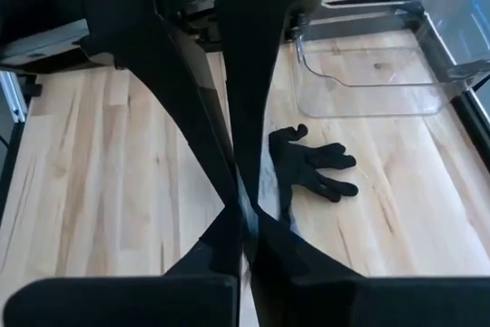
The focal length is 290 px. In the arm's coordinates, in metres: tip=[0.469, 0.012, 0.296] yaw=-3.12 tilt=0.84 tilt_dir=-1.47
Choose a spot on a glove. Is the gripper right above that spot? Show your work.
Glove: pixel (311, 170)
Going straight down, the gripper lands at: (243, 287)
Offset right in the picture ≈ 0.098 m
Offset up in the picture ≈ 0.144 m
Picture right, in the arm's axes = (cos(yaw), sin(yaw)) = (cos(-3.12), sin(-3.12)) = (-1.000, -0.022)
Picture up, in the arm's axes = (-sin(yaw), cos(yaw)) = (0.022, -1.000)
Move = offset right * picture right + offset up * picture up = 0.098 * (-1.000, -0.022) + 0.144 * (0.022, -1.000) = (-0.095, -0.146) m
Goal = tip + move = (0.469, 0.012) + (-0.095, -0.146) = (0.374, -0.134) m
Distance to move = sqrt((-0.095)^2 + (-0.146)^2) = 0.174 m
Lined up (within 0.02 m)? 0.174 >= 0.02, so no
